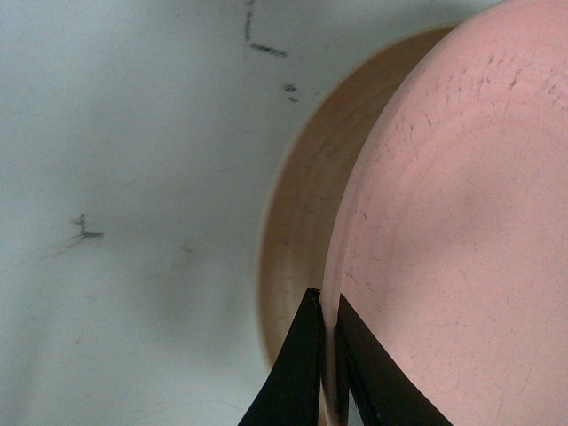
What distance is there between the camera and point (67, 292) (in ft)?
0.460

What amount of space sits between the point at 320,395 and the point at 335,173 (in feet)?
0.325

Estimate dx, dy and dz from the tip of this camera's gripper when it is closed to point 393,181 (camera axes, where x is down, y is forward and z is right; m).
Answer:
(-0.034, 0.019, 0.028)

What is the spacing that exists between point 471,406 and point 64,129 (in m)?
0.194

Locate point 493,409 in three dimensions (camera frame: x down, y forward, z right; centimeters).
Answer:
(7.7, 14.0, 8.4)

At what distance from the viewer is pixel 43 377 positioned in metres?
0.138

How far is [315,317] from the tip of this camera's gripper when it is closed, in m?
0.017

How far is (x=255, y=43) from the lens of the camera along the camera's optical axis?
160mm

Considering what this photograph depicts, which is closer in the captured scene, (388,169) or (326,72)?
(388,169)

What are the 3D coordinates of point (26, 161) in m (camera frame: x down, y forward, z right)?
(-0.022, 0.136, -0.100)

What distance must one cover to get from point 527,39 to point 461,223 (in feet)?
0.240

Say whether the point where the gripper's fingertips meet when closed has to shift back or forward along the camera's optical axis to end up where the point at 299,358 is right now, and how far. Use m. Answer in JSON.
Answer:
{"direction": "back", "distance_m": 0.030}

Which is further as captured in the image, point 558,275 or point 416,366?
point 558,275

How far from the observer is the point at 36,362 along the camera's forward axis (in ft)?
0.452

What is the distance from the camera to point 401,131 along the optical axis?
117 mm

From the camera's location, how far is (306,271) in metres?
0.157

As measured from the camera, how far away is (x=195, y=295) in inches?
6.03

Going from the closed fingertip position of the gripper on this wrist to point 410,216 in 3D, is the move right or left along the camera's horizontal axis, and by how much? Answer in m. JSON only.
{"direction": "right", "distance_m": 0.036}

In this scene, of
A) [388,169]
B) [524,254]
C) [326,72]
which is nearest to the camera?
[388,169]

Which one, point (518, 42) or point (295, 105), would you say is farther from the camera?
point (295, 105)

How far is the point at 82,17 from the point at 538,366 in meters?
0.238

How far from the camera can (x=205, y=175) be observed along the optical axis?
0.154 meters

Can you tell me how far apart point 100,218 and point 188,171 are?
0.040 m

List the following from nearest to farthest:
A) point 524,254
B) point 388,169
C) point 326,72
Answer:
1. point 388,169
2. point 524,254
3. point 326,72

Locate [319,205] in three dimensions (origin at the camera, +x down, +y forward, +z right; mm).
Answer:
(-6, 158, 16)

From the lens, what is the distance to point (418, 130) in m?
0.122

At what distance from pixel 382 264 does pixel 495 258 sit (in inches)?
2.12
